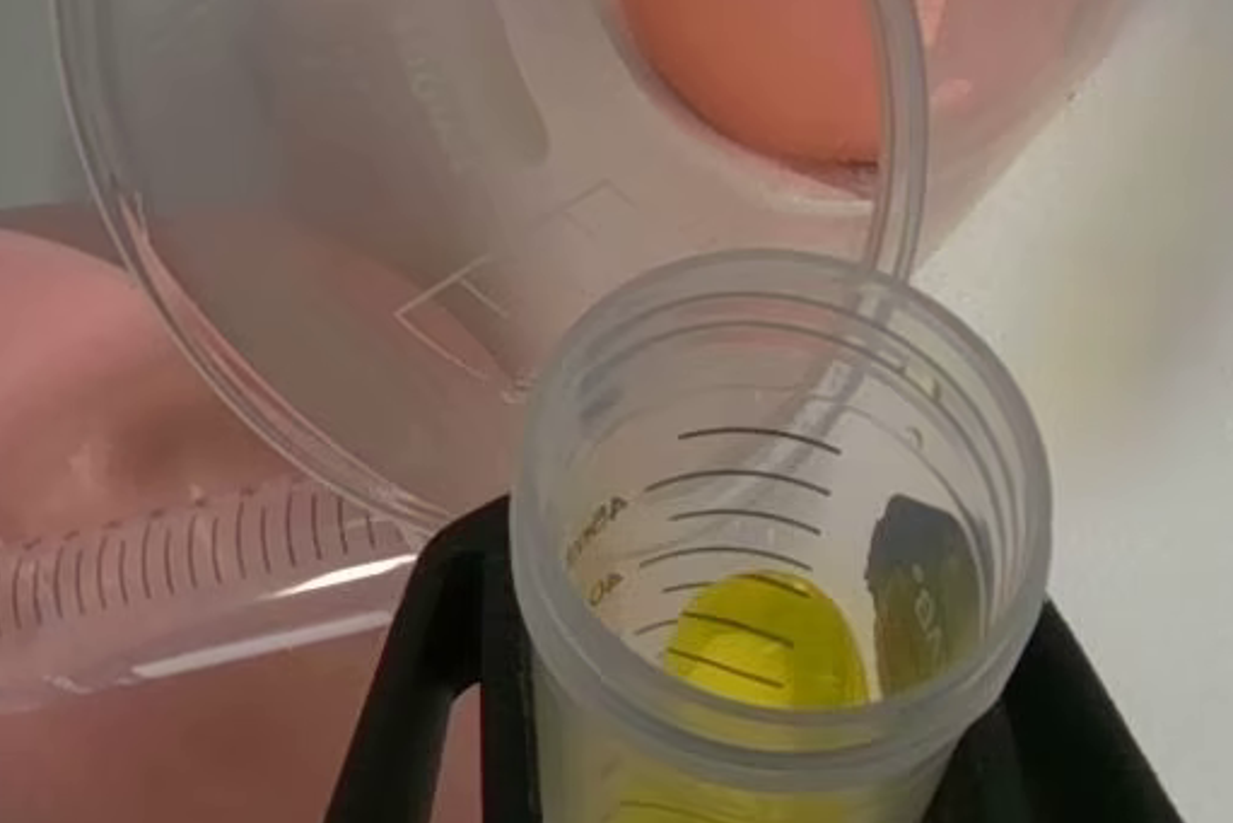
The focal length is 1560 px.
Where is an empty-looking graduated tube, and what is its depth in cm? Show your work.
Position in the image: (220, 578)
Edges: (157, 511), (192, 669)
Span in pixels = sqrt((192 - 157)^2 + (669 - 511)^2) = 162 px
Actual span: about 2.7 cm
Depth = focal length * actual span / span in pixels = 1560 * 2.7 / 162 = 26.0 cm
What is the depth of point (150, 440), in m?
0.291
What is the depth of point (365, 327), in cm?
16.6
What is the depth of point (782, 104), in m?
0.219
